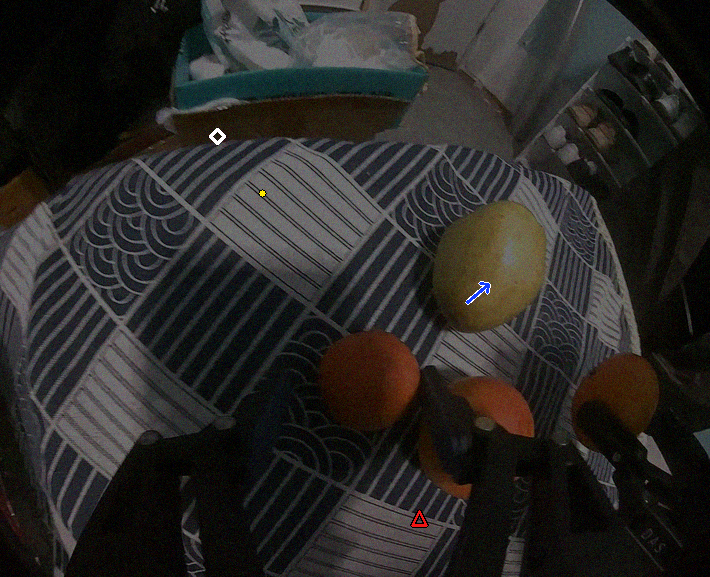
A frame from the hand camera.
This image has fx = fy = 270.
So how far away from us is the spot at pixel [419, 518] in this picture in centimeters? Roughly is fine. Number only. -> 12
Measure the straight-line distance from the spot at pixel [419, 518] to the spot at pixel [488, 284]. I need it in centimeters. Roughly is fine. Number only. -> 14
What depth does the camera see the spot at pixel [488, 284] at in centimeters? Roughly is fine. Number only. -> 12
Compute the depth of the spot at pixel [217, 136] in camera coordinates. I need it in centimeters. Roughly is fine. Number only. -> 28
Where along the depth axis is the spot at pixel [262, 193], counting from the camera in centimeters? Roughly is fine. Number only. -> 14
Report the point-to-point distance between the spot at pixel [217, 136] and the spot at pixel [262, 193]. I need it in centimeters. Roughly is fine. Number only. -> 24
